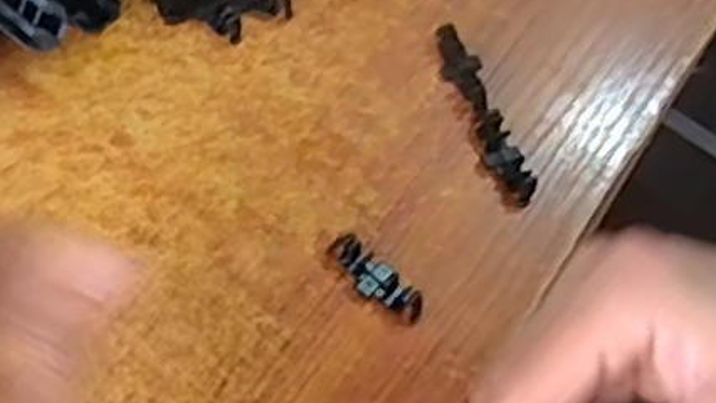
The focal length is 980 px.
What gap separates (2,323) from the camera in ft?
0.681

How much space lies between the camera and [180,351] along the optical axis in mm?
310

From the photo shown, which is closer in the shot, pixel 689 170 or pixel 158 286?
pixel 158 286

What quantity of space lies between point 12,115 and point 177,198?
0.232 ft

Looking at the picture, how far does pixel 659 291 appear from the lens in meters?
0.239

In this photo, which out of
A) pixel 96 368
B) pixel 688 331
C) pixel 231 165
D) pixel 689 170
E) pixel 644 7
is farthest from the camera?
pixel 689 170

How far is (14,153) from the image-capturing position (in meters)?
0.334

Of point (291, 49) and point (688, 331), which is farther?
point (291, 49)

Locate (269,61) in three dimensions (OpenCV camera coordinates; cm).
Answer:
(-3.3, -5.2, 36.0)

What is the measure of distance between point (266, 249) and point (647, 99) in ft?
0.492

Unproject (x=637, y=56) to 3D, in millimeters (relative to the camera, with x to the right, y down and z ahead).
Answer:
(102, -54, 377)

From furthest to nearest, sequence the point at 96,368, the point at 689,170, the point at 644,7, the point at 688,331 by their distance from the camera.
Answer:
the point at 689,170
the point at 644,7
the point at 96,368
the point at 688,331

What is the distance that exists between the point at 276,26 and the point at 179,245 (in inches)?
3.80

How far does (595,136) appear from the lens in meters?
0.359

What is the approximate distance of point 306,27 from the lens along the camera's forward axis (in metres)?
0.369

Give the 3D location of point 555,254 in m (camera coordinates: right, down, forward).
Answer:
(0.064, 0.017, 0.340)

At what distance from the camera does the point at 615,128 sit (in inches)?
14.28

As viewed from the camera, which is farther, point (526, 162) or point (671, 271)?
point (526, 162)

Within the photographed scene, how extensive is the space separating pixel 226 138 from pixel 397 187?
62mm

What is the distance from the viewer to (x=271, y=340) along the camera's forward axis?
12.44 inches

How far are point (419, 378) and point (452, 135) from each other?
0.294 ft

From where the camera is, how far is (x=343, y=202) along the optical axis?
0.338 meters

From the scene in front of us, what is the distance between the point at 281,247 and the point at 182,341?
0.046 m
